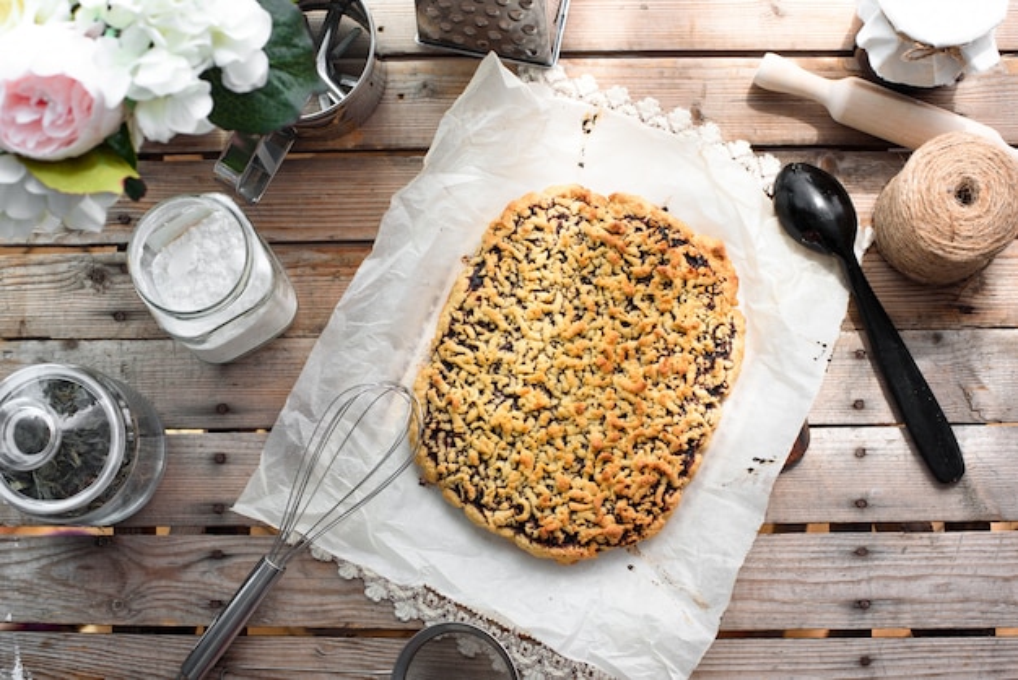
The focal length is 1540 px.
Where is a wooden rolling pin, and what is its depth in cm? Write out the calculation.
Location: (870, 104)
Edge pixels: (756, 72), (1017, 153)
Size in pixels = √((1017 − 756)² + (153 − 72)²) = 273 px
Real size ≈ 21.3 cm
Depth = focal length × real size ÷ size in pixels = 1540 × 21.3 ÷ 273 = 120.2 cm
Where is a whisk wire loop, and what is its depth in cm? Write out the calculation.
Location: (334, 449)
Edge pixels: (274, 562), (400, 386)
Size in pixels = √((400 − 274)² + (562 − 386)²) = 216 px
Real size ≈ 16.8 cm
Depth = focal length × real size ÷ size in pixels = 1540 × 16.8 ÷ 216 = 119.8 cm
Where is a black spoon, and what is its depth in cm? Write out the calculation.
Location: (898, 368)
Edge pixels: (794, 163), (957, 479)
Size in pixels = √((957 − 794)² + (479 − 163)²) = 356 px
Real size ≈ 27.5 cm
Depth = focal length × real size ÷ size in pixels = 1540 × 27.5 ÷ 356 = 119.0 cm
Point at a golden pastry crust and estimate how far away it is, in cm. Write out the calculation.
Location: (578, 371)
Edge pixels: (513, 540), (646, 202)
Size in pixels = √((646 − 513)² + (540 − 202)²) = 363 px
Real size ≈ 27.9 cm
Depth = focal length × real size ÷ size in pixels = 1540 × 27.9 ÷ 363 = 118.4 cm
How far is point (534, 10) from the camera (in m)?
1.149
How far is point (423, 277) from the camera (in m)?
1.213
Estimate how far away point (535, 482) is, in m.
1.170
